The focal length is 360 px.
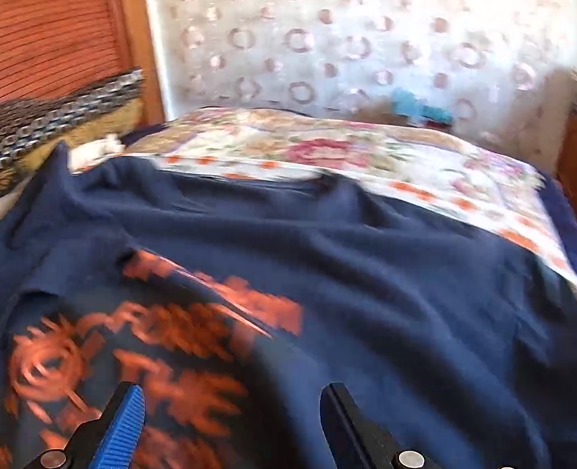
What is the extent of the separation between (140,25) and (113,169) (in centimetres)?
207.2

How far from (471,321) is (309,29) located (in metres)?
1.923

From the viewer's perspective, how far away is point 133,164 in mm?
325

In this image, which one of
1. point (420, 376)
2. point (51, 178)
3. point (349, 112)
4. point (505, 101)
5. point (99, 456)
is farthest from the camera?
point (349, 112)

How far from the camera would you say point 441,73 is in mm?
1632

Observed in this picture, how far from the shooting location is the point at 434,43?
5.140 ft

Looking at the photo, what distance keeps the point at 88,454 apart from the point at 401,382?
14.2 cm

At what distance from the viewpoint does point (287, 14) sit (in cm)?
170.8

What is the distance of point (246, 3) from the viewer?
172.1 centimetres

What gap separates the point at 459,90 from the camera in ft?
5.342

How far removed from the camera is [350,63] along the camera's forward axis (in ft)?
5.827

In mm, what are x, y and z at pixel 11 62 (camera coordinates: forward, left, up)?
(748, 750, 557)

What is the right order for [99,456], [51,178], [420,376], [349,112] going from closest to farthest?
[99,456]
[420,376]
[51,178]
[349,112]

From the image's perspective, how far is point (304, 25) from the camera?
172.1 centimetres

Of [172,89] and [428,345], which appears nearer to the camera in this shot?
[428,345]

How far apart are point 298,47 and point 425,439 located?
78.74 inches

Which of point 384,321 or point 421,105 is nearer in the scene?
point 384,321

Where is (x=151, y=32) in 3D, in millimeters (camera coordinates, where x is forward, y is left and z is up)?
(1902, 763, 1293)

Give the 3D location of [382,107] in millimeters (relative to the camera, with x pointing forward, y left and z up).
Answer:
(1843, -515, 694)

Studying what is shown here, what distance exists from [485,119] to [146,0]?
198.4 cm

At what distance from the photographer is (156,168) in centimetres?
31.9

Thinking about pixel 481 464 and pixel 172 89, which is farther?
pixel 172 89

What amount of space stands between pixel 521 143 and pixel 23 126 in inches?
79.57
